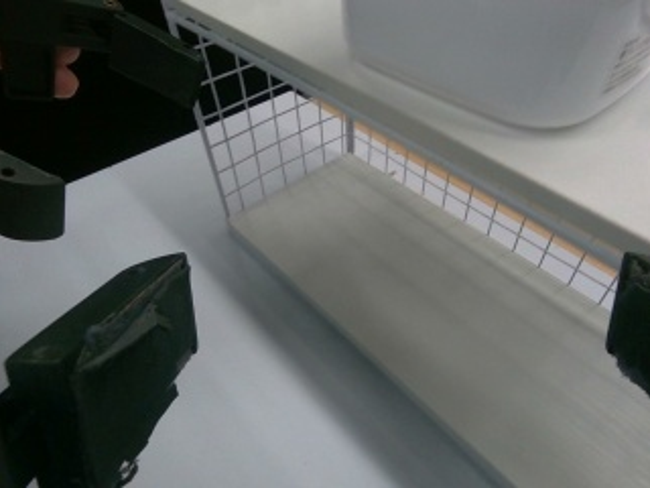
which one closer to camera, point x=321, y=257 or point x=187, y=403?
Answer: Out of point x=321, y=257 and point x=187, y=403, closest to the camera is point x=187, y=403.
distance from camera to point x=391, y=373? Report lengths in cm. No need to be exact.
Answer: The z-distance from the camera to point x=391, y=373 is 30 centimetres.
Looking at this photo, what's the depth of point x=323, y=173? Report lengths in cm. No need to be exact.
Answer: The camera sees point x=323, y=173 at a depth of 45 centimetres.
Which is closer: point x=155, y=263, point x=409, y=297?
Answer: Measured from the camera, the closer of point x=155, y=263 and point x=409, y=297 is point x=155, y=263.
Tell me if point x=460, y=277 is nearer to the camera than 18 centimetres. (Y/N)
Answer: N
